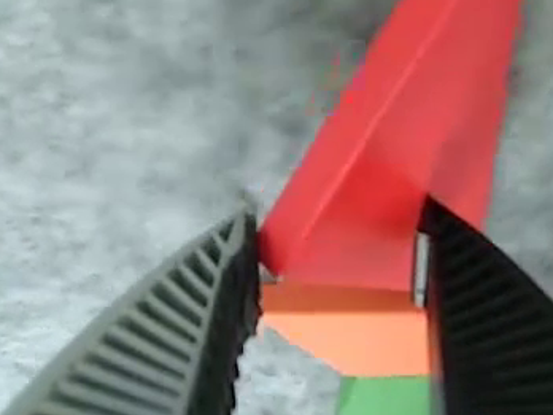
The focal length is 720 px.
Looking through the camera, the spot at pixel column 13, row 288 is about 15.6 centimetres away.
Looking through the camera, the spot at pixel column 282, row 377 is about 19.7 centimetres away.
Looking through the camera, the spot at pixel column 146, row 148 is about 12.6 centimetres away.
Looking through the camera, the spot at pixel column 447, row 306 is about 10.0 centimetres away.
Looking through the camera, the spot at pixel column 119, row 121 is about 12.1 centimetres away.
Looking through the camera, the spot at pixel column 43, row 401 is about 8.9 centimetres away.
